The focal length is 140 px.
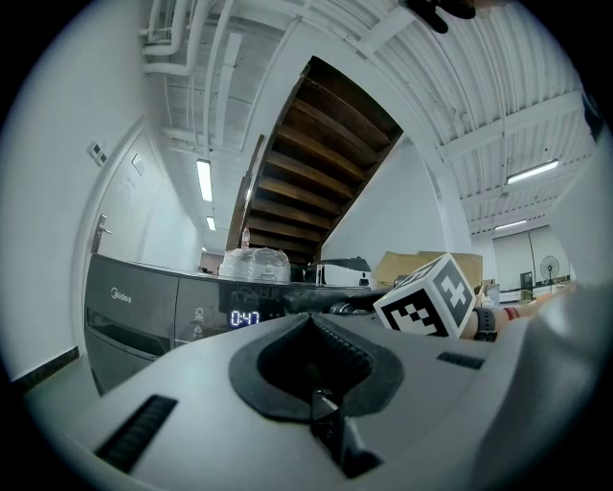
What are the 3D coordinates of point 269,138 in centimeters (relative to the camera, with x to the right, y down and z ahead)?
(-33.9, -94.9, 110.4)

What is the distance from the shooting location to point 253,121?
3.862ft

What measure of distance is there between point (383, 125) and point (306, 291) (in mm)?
1908

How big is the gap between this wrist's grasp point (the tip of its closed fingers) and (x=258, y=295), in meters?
0.12

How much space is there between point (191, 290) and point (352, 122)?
1746 millimetres

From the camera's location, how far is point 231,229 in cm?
174.0

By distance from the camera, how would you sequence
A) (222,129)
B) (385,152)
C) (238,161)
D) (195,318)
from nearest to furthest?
(195,318)
(222,129)
(385,152)
(238,161)

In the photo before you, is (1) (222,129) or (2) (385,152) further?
(2) (385,152)

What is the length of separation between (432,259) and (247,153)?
214.7cm

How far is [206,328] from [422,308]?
246 mm

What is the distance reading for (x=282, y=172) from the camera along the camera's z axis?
1.41 m

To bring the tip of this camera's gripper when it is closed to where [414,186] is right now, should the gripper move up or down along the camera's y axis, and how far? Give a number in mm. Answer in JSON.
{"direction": "up", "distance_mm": 648}

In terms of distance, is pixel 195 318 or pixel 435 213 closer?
pixel 195 318

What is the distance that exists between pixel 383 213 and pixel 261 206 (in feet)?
4.59

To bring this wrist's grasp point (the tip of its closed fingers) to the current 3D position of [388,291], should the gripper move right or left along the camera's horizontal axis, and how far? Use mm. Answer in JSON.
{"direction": "right", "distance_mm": 129}

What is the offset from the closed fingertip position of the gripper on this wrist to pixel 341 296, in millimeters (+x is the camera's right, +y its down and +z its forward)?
(57, 47, 155)

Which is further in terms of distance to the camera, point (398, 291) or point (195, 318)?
point (195, 318)

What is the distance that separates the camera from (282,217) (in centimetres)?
174.5

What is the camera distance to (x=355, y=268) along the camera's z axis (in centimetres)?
127.7

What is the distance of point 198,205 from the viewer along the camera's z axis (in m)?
3.01

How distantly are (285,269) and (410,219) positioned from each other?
1.28 meters

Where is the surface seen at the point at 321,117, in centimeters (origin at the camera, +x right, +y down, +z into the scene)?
(12.7, -116.6, 107.2)

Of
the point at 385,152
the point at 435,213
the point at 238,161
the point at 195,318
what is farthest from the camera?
the point at 238,161

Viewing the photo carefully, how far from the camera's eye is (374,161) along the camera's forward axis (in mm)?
1480

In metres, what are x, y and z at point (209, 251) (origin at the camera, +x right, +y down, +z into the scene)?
(-3.179, 0.236, 4.157)

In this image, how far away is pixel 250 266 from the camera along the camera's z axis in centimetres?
102.1

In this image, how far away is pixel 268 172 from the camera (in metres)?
1.40
